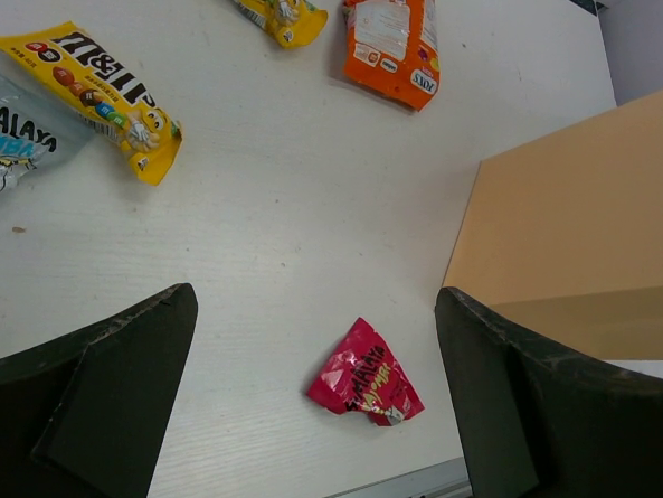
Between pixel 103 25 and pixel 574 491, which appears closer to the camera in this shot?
pixel 574 491

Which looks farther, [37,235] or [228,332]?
[228,332]

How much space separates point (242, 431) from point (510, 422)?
11.07 inches

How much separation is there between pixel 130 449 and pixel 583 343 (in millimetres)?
376

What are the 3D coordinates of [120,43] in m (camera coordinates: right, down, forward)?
(-0.163, -0.159, 0.334)

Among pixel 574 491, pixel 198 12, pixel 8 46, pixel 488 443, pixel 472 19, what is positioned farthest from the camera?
pixel 472 19

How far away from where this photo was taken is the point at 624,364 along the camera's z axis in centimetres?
61.6

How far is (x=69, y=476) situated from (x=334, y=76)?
42.2cm

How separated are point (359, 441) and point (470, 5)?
562 millimetres

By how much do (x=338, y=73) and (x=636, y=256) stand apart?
1.013ft

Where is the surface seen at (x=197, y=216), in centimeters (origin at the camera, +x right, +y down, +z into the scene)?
(-10.5, -2.5, 34.1)

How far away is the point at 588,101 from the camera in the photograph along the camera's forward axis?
0.715 metres

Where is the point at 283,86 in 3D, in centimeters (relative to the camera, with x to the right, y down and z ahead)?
(-4.5, -15.0, 40.5)

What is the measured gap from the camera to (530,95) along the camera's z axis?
62.4 cm

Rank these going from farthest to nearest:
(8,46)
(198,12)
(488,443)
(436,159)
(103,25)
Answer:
1. (436,159)
2. (198,12)
3. (103,25)
4. (8,46)
5. (488,443)

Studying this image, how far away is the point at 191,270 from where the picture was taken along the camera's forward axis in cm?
33.1

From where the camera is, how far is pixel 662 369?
679mm

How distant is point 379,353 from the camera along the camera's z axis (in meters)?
0.391

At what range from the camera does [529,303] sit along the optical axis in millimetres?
366

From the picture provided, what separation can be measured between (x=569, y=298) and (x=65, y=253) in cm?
36.5

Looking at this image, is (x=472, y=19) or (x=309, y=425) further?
(x=472, y=19)

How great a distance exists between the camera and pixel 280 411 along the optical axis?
1.138ft

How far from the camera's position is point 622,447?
5.6 cm
